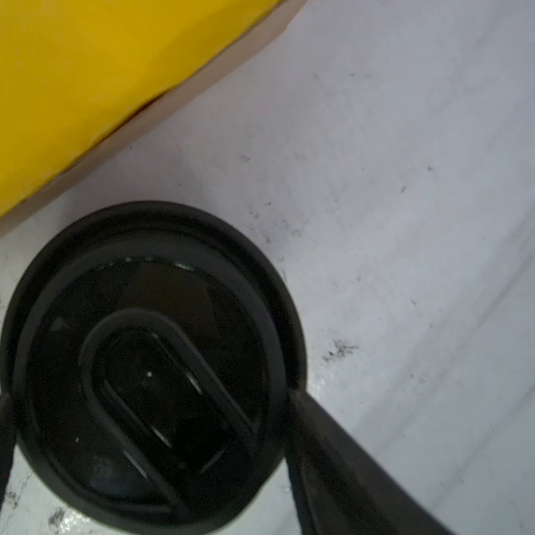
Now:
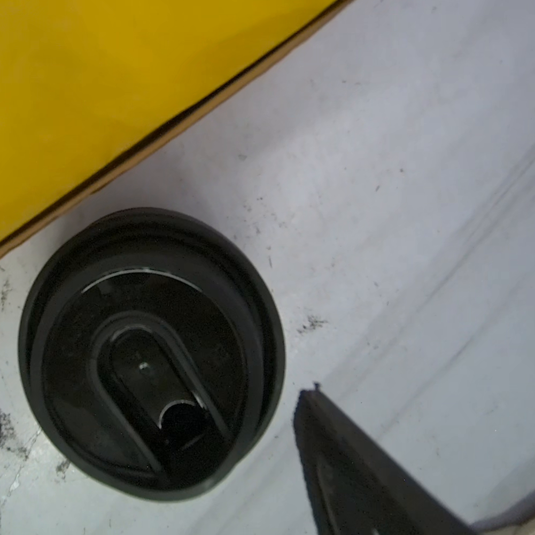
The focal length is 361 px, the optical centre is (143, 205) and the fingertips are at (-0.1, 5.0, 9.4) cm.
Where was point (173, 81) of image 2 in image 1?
[154, 62]
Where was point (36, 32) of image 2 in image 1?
[16, 24]
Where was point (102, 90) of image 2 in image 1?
[80, 74]
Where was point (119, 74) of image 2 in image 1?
[98, 57]
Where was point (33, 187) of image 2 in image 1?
[9, 176]
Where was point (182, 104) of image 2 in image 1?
[164, 84]
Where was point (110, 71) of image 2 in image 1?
[89, 56]
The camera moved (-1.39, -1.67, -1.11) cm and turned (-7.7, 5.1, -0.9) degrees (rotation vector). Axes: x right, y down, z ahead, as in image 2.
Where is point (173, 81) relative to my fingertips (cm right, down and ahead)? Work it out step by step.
Same point in image 1: (154, 62)
Lens distortion: small
Without the rotation = (154, 62) rotated by (7.7, -5.1, 0.9) degrees = (124, 2)
Disparity in y = 2 - 81 = -79 px
Pixels from centre = 2 - 205 = -203 px
Depth = (focal length * move down - pixels from centre * move ahead) / disparity = (361 * (-1.67) - (-203) * (-1.11)) / (-79) = (-602.87 - 225.33) / (-79) = -828.2 / (-79) = 10.5 cm
Right of the camera: about 0.9 cm
Down from the camera: about -3.4 cm
Offset = (right, down, depth) - fingertips = (0.9, -3.4, 10.5) - (-0.1, 5.0, 9.4) = (1.0, -8.4, 1.1) cm
Between the fingers? no
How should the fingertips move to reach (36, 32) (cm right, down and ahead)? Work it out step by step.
Same point in image 1: (16, 24)
Lens distortion: small
Without the rotation = (16, 24) rotated by (7.7, -5.1, 0.9) degrees = (-30, -53)
Disparity in y = -53 - 32 = -85 px
Pixels from centre = -53 - 205 = -258 px
Depth = (focal length * move down - pixels from centre * move ahead) / disparity = (361 * (-1.67) - (-258) * (-1.11)) / (-85) = (-602.87 - 286.38) / (-85) = -889.25 / (-85) = 10.5 cm
Right of the camera: about -3.1 cm
Down from the camera: about -4.7 cm
Offset = (right, down, depth) - fingertips = (-3.1, -4.7, 10.5) - (-0.1, 5.0, 9.4) = (-3.0, -9.7, 1.1) cm
Between the fingers? no
